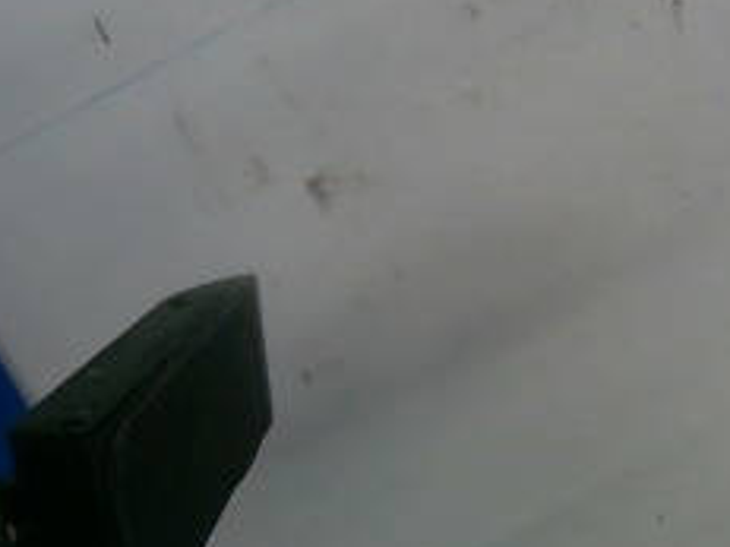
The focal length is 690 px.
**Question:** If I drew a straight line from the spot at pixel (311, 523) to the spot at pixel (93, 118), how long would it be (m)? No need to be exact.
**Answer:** about 0.10 metres

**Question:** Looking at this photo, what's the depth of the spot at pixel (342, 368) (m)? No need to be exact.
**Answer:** about 0.16 metres

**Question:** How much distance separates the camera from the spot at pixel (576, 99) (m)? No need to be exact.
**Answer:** about 0.15 metres

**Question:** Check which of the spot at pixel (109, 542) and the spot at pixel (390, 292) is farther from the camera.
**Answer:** the spot at pixel (390, 292)

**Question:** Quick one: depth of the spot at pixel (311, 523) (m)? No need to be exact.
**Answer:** about 0.17 metres

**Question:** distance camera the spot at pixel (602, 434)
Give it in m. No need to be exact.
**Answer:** about 0.16 metres

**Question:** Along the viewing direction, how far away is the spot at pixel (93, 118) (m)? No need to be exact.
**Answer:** about 0.16 metres

